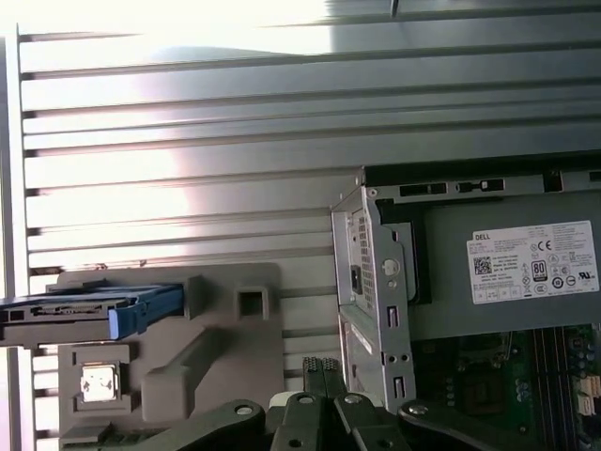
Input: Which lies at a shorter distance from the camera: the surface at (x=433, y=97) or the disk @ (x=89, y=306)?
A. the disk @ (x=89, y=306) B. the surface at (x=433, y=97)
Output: A.
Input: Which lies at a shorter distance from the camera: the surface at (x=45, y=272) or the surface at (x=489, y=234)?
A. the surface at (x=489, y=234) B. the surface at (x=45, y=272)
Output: A.
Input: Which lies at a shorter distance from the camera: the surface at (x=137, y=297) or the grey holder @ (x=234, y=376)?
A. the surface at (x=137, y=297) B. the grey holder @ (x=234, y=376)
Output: A.
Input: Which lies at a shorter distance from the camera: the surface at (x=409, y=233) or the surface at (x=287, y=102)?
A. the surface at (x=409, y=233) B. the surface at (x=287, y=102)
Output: A.
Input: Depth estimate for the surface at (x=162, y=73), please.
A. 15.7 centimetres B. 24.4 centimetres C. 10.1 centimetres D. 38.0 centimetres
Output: D.
